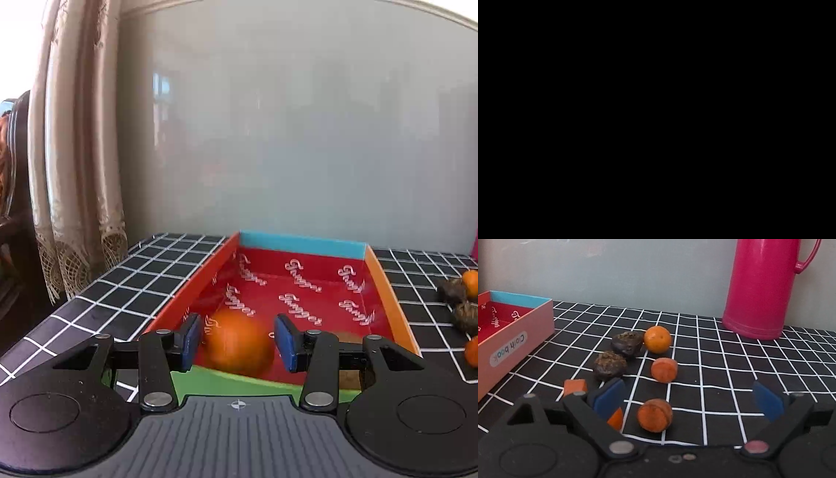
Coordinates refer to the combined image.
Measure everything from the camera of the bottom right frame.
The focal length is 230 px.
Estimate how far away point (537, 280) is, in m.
0.49
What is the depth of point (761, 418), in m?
0.23
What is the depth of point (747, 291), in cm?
41.8
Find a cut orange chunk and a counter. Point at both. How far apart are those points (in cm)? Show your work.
Cut orange chunk: pixel (664, 370), depth ≈ 25.7 cm
Counter: pixel (787, 371), depth ≈ 32.9 cm
Difference across the image ≈ 18.2 cm
Depth difference = 32.9 − 25.7 = 7.2 cm
Total distance = √(difference across the image² + depth difference²) = √(18.2² + 7.2²) = 19.6 cm
